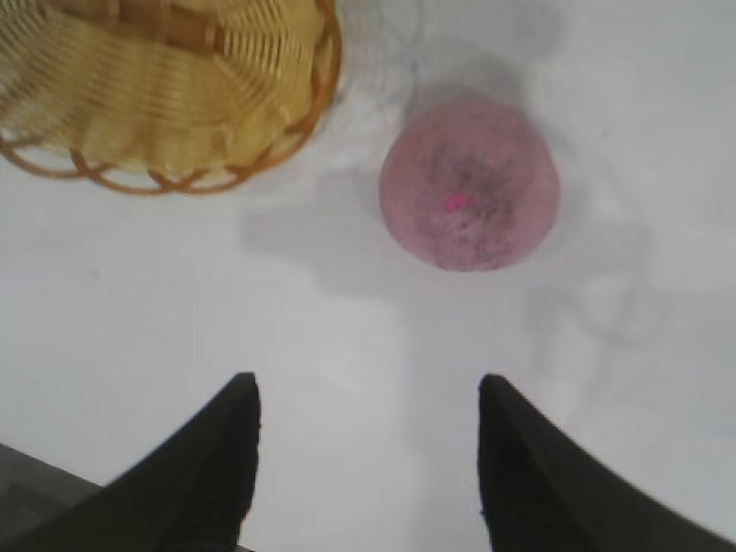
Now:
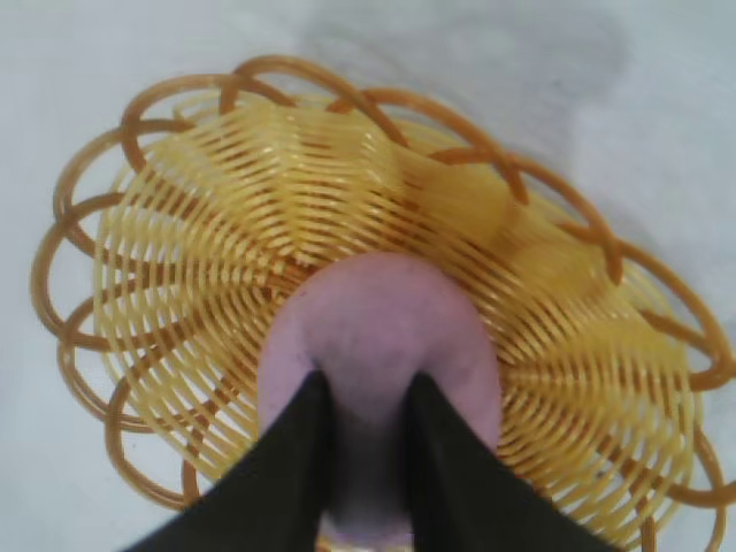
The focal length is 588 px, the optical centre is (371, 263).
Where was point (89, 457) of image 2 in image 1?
out of view
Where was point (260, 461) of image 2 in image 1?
on the gripper
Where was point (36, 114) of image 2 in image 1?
out of view
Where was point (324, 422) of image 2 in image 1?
on the gripper
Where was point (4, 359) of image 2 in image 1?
out of view
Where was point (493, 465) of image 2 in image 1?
on the gripper
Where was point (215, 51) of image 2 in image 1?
out of view
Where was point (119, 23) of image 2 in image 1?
out of view
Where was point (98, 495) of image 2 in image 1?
out of view
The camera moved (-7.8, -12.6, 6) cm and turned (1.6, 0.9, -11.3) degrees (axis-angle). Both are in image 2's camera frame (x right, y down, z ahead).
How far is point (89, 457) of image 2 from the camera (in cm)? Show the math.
In image 1: out of view, so can't triangulate
Depth ≈ 21.2 cm
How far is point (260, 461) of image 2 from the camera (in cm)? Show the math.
In image 1: it moves with the camera, so can't triangulate
Depth ≈ 8.6 cm
